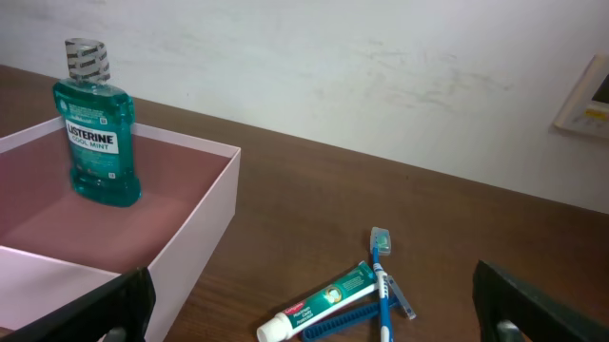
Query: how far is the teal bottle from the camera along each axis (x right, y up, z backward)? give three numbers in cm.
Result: (-19.8, 6.3, -29.1)
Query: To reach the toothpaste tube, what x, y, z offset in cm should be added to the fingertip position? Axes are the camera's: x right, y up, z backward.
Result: (5.5, -8.0, -21.3)
